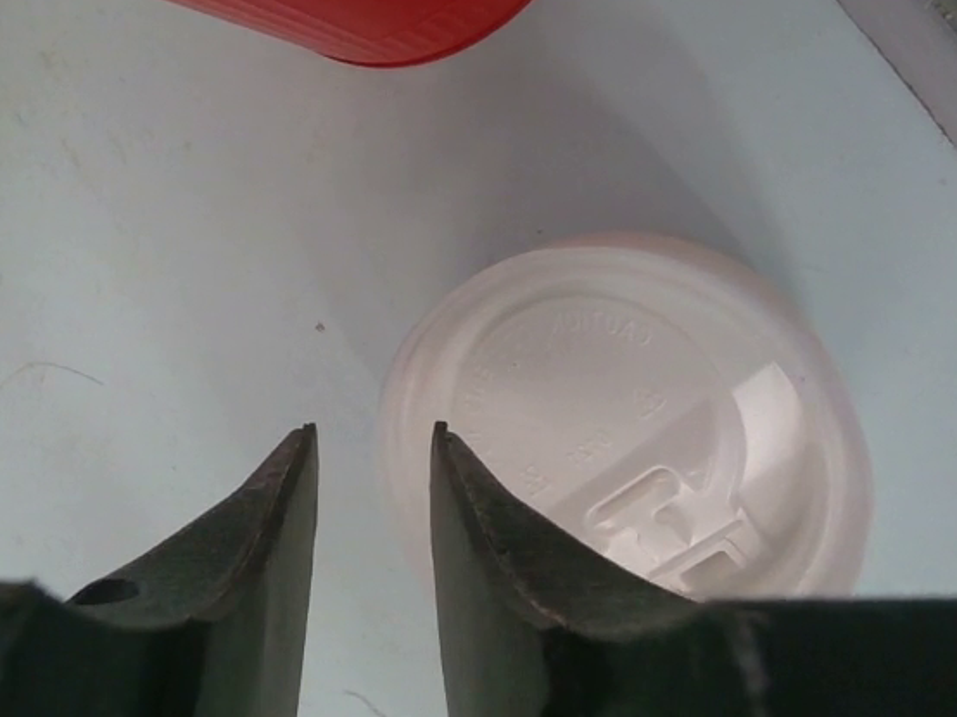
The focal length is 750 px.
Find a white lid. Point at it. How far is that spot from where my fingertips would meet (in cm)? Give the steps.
Where the fingertips would meet: at (371, 446), depth ≈ 14.9 cm
White lid: at (619, 365), depth ≈ 16.2 cm
Forward = object depth − fingertip depth = 16.2 − 14.9 = 1.3 cm
Right of the fingertips ≈ 5.4 cm
Down from the fingertips ≈ -1.6 cm
Distance = √(forward² + right² + down²) = √(1.3² + 5.4² + (-1.6)²) = 5.8 cm
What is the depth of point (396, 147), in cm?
19.7
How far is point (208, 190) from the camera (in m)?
0.225
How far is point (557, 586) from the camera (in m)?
0.076
